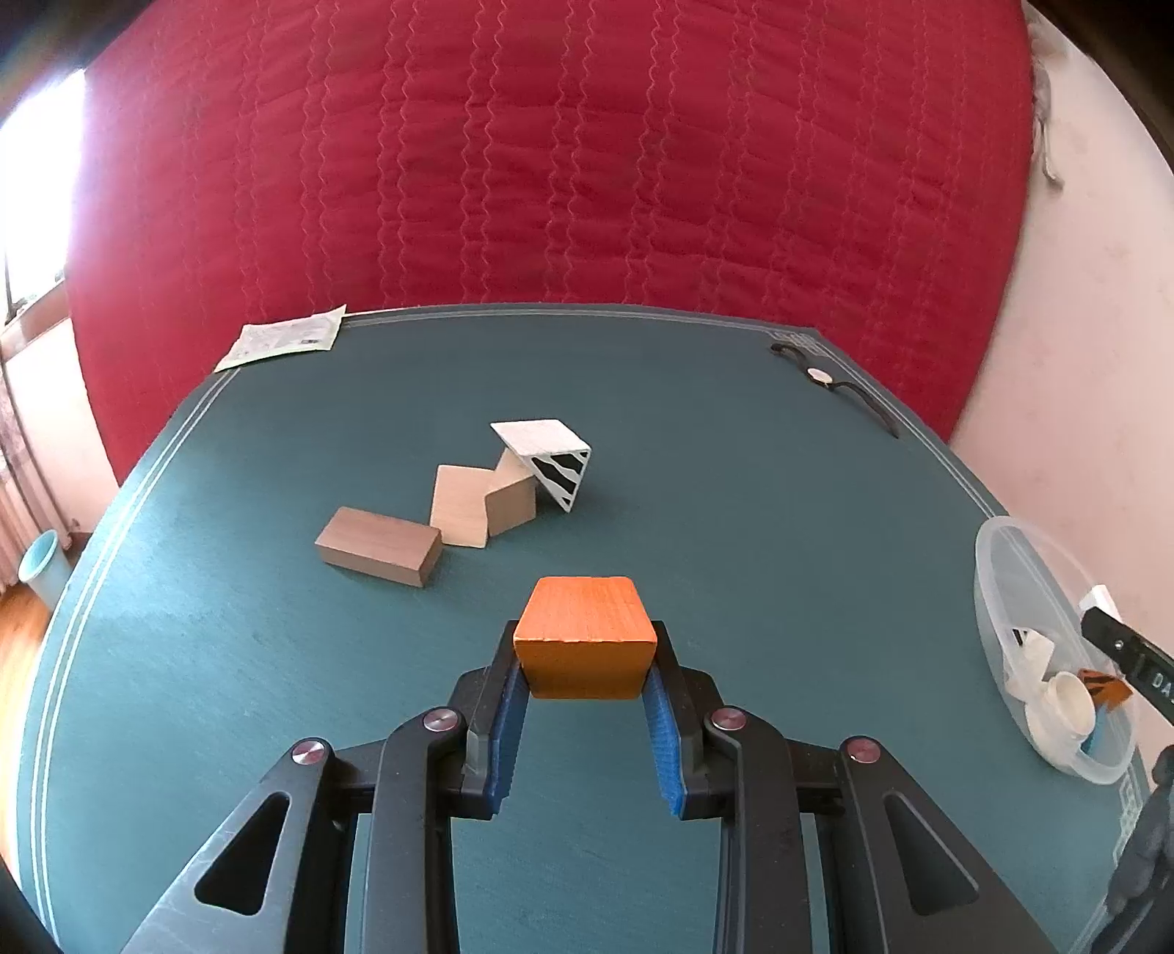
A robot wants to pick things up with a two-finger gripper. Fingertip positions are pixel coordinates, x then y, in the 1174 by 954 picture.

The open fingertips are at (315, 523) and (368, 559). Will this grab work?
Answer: No

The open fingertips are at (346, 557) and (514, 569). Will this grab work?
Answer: No

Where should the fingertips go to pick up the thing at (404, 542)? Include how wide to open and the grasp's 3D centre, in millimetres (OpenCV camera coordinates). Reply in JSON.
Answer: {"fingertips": [[311, 539], [463, 563]], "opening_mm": 86, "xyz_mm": [-102, 17, 206]}

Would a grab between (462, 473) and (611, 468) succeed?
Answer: Yes

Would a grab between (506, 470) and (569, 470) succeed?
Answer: No

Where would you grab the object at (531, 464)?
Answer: [[490, 459], [592, 496]]

